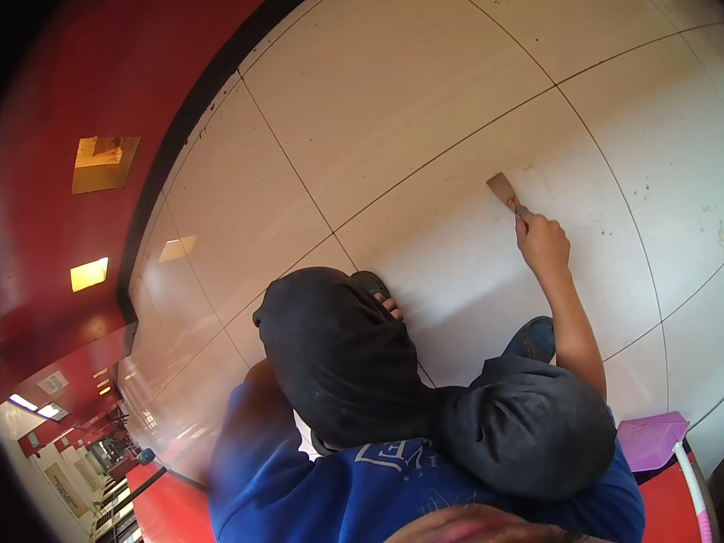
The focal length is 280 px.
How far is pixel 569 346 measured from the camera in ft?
1.000

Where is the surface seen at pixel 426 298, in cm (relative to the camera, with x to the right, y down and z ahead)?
(13.7, 5.8, 58.1)

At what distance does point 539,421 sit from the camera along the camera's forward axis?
6.45 inches

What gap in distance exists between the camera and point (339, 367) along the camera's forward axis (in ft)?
0.801

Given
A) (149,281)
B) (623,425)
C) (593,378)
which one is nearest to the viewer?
(593,378)

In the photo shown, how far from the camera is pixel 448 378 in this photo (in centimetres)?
60.6

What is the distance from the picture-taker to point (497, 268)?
0.509m

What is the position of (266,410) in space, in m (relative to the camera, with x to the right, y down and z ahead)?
(-0.134, 0.186, 0.327)

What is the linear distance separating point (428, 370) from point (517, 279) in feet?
0.985

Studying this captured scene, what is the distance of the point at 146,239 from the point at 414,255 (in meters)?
1.308

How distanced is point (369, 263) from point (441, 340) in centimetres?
23.6

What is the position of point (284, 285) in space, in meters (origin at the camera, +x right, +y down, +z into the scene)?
(-0.078, 0.014, 0.271)

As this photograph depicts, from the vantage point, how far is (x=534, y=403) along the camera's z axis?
189 mm

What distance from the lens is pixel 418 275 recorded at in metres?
0.575

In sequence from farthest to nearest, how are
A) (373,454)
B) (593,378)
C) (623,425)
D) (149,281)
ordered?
(149,281) > (623,425) > (593,378) > (373,454)

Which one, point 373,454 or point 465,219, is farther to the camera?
point 465,219

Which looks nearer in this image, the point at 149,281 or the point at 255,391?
the point at 255,391

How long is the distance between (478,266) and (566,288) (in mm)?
213

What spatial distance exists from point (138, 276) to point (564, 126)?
6.268 ft

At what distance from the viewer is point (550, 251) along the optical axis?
1.120 feet

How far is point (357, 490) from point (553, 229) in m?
0.421

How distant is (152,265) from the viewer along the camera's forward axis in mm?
1141

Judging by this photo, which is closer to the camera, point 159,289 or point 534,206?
point 534,206
